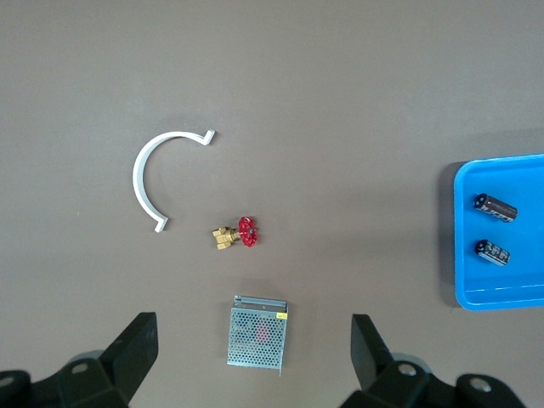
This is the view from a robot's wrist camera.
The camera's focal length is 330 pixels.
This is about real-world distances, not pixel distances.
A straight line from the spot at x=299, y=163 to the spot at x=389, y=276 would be 0.263 m long.
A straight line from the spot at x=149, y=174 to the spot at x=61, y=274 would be 0.255 m long.
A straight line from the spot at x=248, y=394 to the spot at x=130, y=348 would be 0.601 m long.
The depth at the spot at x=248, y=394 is 0.637 m.
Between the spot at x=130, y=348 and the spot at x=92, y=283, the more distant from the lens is the spot at x=92, y=283.
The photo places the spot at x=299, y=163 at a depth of 0.571 m.
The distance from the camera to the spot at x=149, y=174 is 0.579 m.
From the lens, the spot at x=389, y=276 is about 0.599 m away.
